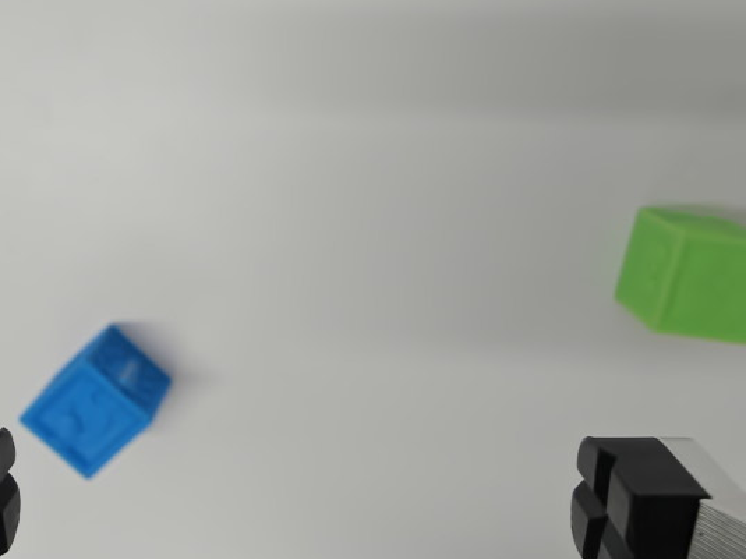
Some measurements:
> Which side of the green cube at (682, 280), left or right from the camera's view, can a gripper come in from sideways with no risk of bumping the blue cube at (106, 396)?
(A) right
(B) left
(A)
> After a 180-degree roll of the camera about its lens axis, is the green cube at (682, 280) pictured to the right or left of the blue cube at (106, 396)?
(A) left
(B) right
(A)
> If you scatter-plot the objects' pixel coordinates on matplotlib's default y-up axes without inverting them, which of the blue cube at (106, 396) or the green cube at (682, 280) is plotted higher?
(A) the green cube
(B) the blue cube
(B)
